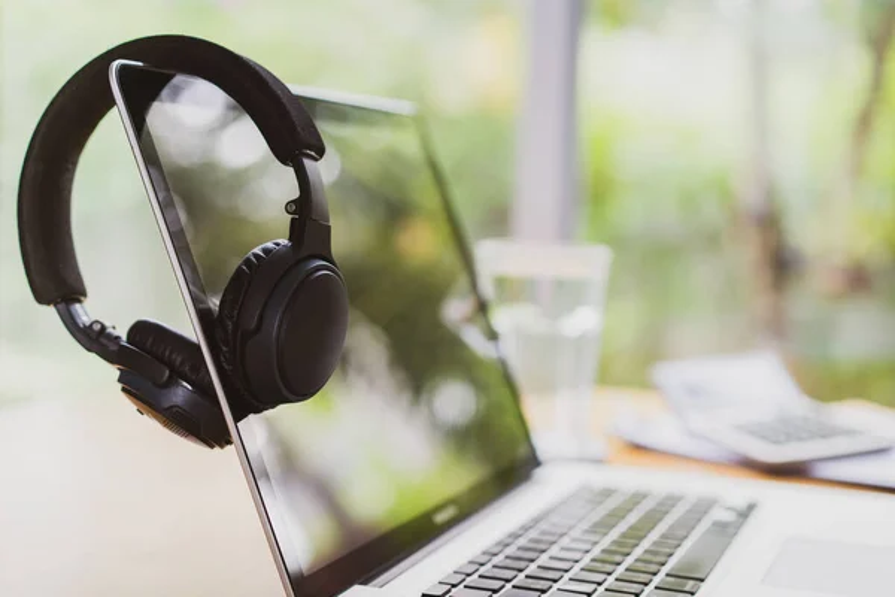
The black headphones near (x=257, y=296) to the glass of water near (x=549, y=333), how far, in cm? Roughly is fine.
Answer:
45
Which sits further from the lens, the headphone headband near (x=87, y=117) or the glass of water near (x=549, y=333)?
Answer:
glass of water
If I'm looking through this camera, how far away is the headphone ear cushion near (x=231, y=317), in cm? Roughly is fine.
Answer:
70
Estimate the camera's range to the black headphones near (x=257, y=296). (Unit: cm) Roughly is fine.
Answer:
69
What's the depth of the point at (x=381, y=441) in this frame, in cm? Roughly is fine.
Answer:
83
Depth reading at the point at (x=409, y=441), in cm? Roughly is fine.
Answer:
86
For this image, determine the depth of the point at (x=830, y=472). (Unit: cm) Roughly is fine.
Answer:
101
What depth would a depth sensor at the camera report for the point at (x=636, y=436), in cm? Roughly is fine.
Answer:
111
